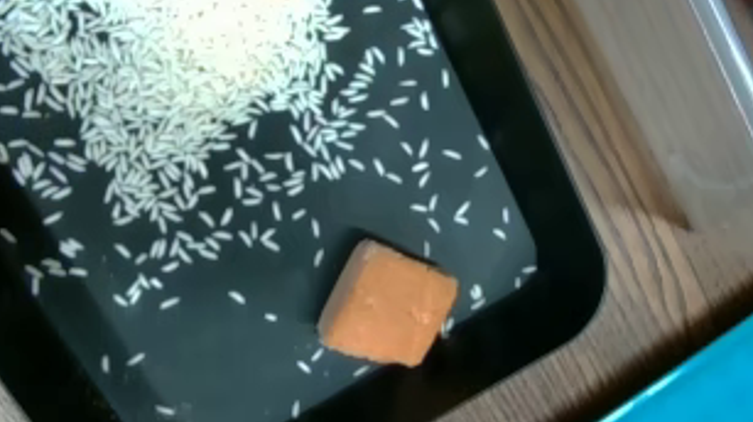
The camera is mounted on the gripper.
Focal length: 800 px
[request] how far away is the orange cube at (393, 298) from the camera in this shot
No need to be exact. Write numbers in words.
[reply] two hundred seventy-three millimetres
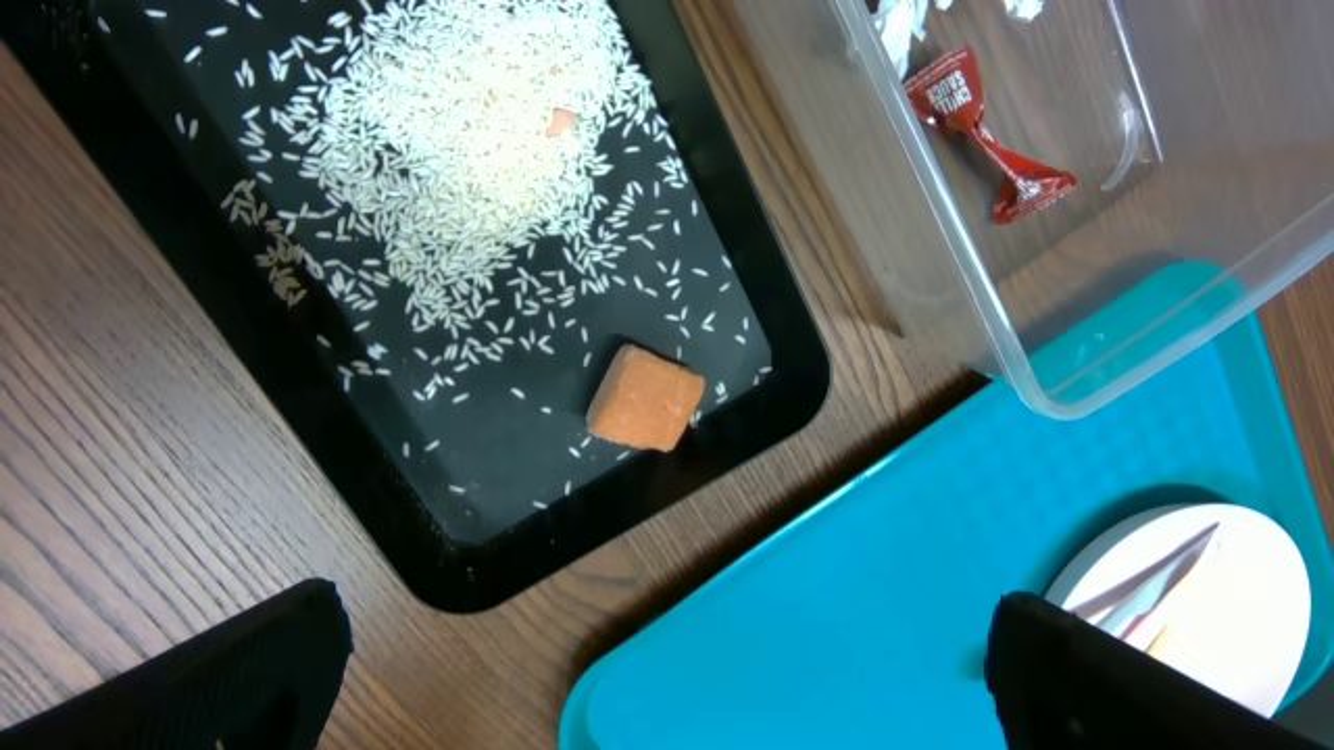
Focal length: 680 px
[request] how far away is the black tray at (480, 523) from the camera in this shot
No need to be exact. Write numbers in words.
[reply] two hundred ninety-four millimetres
